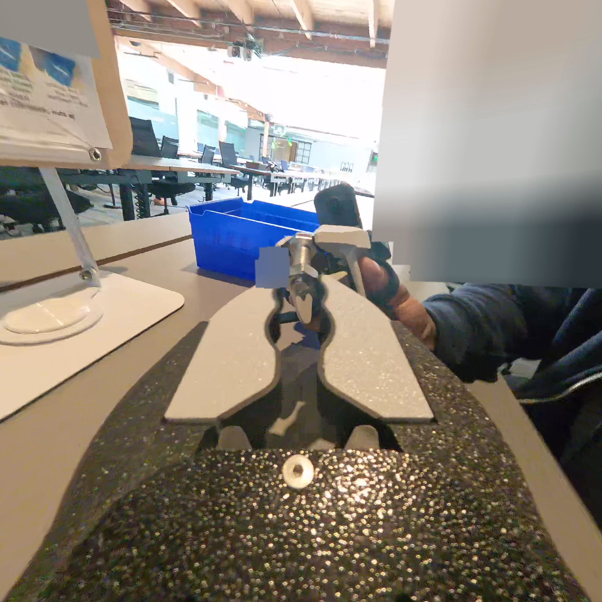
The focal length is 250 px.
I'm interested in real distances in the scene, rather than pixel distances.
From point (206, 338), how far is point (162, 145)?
576.3 cm

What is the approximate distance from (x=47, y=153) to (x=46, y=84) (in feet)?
0.223

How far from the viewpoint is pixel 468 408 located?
0.212 ft

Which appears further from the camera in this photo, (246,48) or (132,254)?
(246,48)

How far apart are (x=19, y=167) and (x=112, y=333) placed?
168.4 centimetres

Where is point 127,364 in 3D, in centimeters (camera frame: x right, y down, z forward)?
(-16.0, 5.8, 23.2)

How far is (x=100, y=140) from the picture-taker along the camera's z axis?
292mm

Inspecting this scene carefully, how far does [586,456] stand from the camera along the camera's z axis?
205 millimetres

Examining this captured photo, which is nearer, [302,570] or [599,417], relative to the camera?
[302,570]

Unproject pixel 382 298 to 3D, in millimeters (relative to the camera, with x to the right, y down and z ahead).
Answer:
(64, -2, 198)

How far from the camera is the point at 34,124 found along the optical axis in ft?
0.780

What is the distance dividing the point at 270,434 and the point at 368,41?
6.831 meters

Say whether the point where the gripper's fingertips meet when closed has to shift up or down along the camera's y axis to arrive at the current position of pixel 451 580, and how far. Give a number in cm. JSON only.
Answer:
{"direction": "down", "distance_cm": 5.3}

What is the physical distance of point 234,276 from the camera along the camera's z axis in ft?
1.432

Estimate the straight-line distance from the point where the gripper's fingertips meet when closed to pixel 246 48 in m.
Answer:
6.918

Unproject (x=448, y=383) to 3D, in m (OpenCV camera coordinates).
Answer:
(0.041, 0.023, 0.071)

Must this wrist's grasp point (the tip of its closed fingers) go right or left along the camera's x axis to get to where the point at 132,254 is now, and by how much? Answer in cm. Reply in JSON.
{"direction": "left", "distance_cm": 30.6}

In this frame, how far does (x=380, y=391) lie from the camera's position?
0.225 ft

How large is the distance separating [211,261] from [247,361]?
15.26 inches

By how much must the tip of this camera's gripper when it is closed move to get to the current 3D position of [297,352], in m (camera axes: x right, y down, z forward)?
(-0.004, 0.070, 0.146)

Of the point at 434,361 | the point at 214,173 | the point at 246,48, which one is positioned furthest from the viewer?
the point at 246,48

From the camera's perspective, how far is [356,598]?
3.6cm

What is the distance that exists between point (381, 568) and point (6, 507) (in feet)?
0.683

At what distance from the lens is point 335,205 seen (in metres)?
0.274

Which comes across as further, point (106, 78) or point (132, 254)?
point (132, 254)

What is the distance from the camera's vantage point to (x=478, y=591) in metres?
0.036

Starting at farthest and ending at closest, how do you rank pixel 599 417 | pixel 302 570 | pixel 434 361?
pixel 599 417 > pixel 434 361 > pixel 302 570
